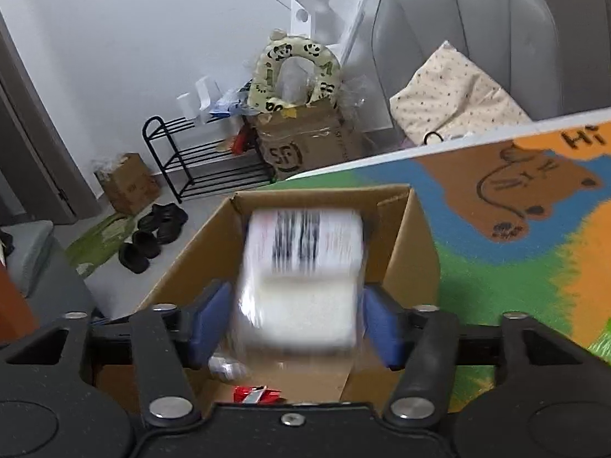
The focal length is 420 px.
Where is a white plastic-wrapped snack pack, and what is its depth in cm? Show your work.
Pixel: (301, 280)
Opposite edges: (239, 281), (362, 281)
Span in the image = 362 - 239 = 123 px
True span ≈ 4.3 cm
Depth = focal length × true span / span in the image = 420 × 4.3 / 123 = 14.7 cm
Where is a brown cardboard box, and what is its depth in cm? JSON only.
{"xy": [129, 186], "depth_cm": 241.0}
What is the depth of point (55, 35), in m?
2.175
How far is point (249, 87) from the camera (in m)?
1.830
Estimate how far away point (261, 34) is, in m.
1.924
